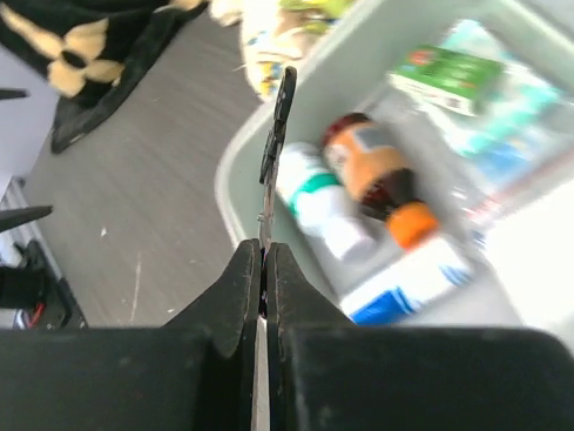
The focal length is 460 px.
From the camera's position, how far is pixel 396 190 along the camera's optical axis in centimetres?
29.9

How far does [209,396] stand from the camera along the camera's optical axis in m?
0.044

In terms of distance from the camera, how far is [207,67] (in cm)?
53.3

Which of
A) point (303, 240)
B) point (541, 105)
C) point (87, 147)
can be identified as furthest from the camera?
point (87, 147)

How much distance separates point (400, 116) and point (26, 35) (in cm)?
50.0

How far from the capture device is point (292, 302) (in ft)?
0.309

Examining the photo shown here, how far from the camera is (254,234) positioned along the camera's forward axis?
0.332 meters

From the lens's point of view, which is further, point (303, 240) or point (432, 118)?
point (303, 240)

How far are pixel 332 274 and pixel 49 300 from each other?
0.476 meters

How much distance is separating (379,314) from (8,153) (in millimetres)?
824

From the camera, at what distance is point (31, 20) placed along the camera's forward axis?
1.788ft

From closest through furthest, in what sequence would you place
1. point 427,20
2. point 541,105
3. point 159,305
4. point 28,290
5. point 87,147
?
point 541,105 → point 427,20 → point 159,305 → point 28,290 → point 87,147

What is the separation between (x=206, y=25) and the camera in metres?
0.554

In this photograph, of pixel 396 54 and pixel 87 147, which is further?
pixel 87 147

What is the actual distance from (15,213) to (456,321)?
13.08 inches

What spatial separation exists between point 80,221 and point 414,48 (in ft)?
1.721

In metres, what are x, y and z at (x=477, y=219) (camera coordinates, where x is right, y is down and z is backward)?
(0.116, 0.002, -0.285)

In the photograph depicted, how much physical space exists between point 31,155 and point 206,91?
0.532 meters

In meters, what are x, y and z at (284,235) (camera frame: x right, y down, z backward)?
(-0.002, 0.016, -0.370)

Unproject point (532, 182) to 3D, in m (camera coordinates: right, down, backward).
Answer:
(0.140, -0.019, -0.266)

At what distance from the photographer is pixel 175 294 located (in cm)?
48.4

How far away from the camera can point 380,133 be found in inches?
12.72
